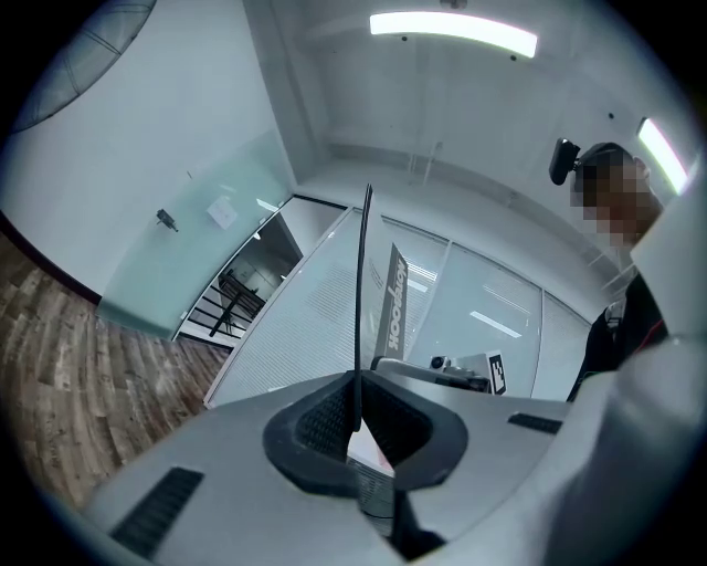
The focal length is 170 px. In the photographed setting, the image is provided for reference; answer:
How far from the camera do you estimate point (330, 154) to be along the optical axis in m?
2.207

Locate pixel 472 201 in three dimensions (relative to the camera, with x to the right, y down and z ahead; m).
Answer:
(1.362, -0.986, 1.609)

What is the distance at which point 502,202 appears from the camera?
61.08 inches

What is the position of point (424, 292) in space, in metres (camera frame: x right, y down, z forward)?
(0.519, 0.052, 1.210)

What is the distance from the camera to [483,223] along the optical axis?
4.747ft

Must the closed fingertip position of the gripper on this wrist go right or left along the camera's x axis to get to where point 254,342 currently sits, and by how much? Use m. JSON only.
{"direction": "left", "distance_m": 0.766}

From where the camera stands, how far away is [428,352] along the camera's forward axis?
39.78 inches

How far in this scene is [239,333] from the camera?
9.074 feet

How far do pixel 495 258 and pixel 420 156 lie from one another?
1.457m

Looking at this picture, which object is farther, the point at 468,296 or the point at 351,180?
the point at 351,180

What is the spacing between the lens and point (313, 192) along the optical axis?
1.854 metres

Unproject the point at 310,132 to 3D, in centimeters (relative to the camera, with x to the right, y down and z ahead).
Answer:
(-59.6, -203.0, 170.5)

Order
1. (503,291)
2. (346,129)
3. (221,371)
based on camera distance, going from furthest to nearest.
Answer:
(346,129)
(503,291)
(221,371)

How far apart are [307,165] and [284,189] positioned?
0.539 m

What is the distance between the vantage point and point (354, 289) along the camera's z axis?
126.5 centimetres

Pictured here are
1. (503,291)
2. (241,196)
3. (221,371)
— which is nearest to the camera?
(221,371)

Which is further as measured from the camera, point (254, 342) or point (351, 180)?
point (351, 180)

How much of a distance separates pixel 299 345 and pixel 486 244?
5.995 ft

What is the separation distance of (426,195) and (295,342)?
77.71 inches

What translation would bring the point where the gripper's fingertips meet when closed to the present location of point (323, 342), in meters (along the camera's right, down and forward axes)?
(-0.233, 0.333, 0.984)

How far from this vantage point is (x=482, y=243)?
1334mm

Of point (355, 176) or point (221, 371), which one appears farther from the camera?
point (355, 176)

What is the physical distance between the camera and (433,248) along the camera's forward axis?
4.555 feet

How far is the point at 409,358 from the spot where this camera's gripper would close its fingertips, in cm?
104.8

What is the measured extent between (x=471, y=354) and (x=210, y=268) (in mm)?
2385

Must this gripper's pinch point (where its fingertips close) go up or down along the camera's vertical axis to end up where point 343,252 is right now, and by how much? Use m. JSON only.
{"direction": "up", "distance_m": 0.341}

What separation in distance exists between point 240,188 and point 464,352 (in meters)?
2.371
